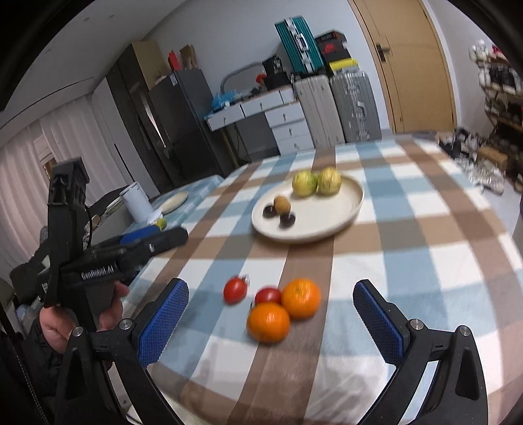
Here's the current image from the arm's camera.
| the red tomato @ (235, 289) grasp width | 1.2 inches |
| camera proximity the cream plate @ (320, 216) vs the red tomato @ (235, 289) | the red tomato |
